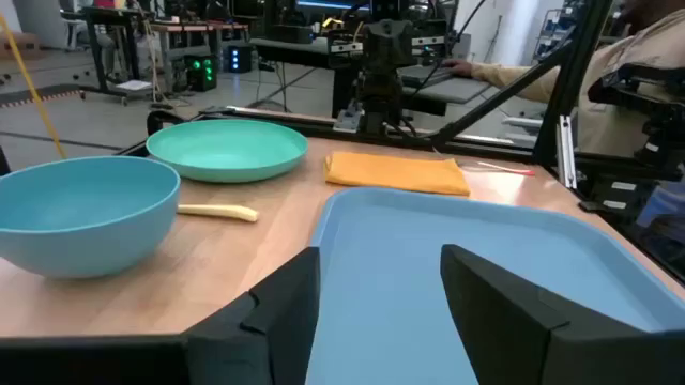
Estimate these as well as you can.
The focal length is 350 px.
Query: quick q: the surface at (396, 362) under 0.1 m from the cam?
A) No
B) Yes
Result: A)
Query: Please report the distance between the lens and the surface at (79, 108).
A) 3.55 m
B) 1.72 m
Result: A)
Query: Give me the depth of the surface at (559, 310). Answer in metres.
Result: 0.06 m
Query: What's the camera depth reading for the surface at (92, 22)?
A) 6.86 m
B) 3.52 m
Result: B)
